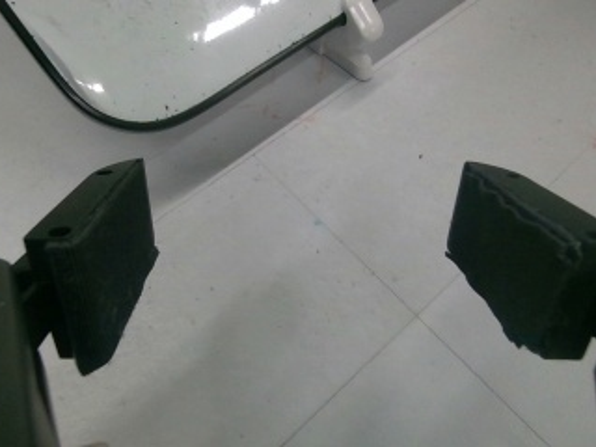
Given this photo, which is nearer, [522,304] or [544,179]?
[522,304]

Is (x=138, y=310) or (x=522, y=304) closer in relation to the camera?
(x=522, y=304)

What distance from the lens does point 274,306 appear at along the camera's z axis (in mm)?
146

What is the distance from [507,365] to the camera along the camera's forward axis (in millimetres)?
138

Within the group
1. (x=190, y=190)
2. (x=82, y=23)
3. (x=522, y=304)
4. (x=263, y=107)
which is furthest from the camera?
(x=263, y=107)

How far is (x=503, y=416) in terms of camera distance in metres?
0.131

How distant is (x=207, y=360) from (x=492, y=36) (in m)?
0.210

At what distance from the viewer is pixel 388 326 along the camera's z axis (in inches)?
5.64

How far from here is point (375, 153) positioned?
178 millimetres

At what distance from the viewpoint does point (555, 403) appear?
0.437ft

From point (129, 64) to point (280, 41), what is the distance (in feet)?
0.195

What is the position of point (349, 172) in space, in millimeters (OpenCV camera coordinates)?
(21, -22, 173)

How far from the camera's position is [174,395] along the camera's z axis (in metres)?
0.131

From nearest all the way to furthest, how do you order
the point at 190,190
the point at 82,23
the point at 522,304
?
1. the point at 522,304
2. the point at 82,23
3. the point at 190,190

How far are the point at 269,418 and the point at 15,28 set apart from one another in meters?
0.148

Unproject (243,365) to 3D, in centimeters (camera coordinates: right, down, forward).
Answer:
(-1.9, 4.8, 13.6)

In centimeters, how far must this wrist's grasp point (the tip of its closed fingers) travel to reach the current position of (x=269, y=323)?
5.4

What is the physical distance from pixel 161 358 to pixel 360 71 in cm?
15.3

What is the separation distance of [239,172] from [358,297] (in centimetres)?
7.2

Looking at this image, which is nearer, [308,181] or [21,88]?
[308,181]

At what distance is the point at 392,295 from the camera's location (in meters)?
0.148

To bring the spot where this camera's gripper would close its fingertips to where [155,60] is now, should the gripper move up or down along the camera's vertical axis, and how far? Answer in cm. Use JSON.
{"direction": "up", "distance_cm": 5.3}

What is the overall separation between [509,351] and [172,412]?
11.4 cm

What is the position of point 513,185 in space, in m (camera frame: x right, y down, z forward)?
(0.046, -0.008, 0.089)

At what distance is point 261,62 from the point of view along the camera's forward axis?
0.159 metres

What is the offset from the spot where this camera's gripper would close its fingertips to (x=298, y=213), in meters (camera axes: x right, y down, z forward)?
(0.001, 0.000, 0.056)

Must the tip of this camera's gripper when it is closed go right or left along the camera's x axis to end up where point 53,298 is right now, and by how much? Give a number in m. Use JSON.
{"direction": "left", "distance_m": 0.044}
